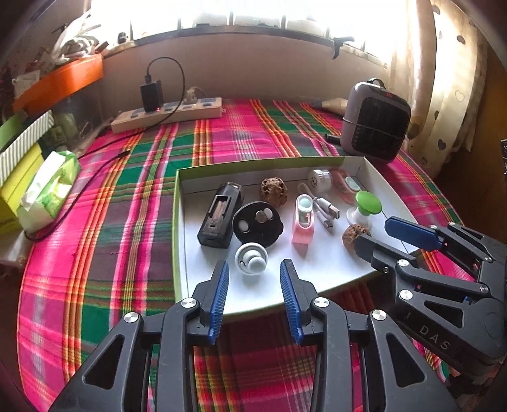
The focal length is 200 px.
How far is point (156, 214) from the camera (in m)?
0.192
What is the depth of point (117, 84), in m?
0.353
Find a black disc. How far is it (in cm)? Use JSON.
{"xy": [258, 223], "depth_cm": 16.9}
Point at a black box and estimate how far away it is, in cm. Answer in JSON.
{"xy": [219, 215], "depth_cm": 16.9}
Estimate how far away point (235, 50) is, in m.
0.373
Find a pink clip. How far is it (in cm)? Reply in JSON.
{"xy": [303, 217], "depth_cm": 17.6}
